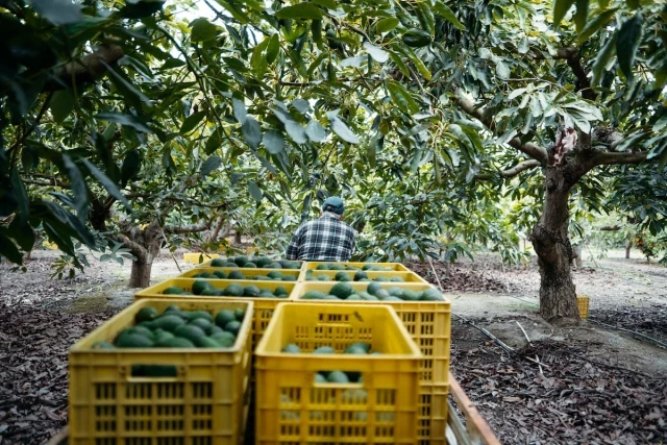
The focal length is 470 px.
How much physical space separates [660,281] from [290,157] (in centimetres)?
1353

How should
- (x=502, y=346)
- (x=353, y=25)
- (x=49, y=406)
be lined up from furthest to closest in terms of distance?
(x=502, y=346), (x=49, y=406), (x=353, y=25)

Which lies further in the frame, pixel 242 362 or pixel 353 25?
pixel 353 25

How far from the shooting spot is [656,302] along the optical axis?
344 inches

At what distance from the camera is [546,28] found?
3250 millimetres

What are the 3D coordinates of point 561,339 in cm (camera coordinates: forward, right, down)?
(498, 242, 124)

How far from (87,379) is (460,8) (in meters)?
2.56

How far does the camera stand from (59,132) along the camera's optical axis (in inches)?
187

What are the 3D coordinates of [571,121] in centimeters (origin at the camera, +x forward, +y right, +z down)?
(248, 126, -54)

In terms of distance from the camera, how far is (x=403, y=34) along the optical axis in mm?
1896

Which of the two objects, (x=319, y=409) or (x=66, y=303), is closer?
(x=319, y=409)

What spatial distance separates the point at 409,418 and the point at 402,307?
0.49 m

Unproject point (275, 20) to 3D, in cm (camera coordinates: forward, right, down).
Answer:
(180, -22, -78)

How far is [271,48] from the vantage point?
1831mm

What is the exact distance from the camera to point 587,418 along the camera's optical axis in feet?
10.8

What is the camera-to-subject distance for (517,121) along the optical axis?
2799 mm

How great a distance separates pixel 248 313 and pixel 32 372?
3.34 meters

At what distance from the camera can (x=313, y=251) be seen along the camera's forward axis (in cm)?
374

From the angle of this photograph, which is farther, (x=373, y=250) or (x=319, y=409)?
(x=373, y=250)

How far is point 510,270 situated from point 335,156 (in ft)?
32.2

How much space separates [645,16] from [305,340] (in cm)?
169

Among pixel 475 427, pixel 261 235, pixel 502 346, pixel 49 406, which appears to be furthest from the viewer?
pixel 261 235

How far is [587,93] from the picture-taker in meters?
4.76
